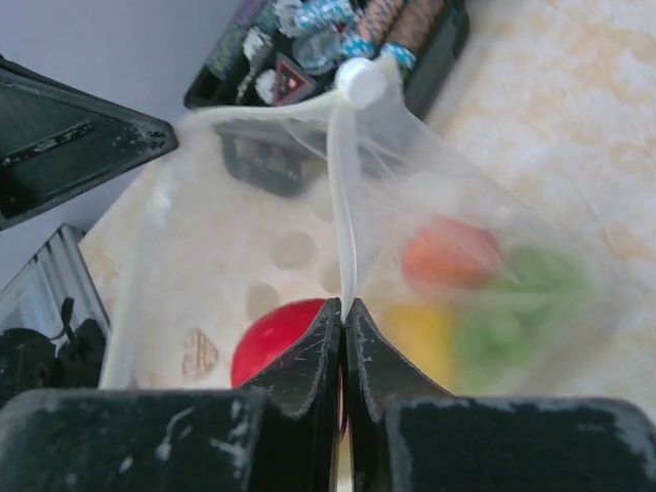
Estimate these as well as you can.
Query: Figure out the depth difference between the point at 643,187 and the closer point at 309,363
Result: 10.0 inches
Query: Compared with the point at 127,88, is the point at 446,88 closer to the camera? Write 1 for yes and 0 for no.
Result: 1
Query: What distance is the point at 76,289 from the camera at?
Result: 25.8 inches
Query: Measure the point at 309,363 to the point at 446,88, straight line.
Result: 17.8 inches
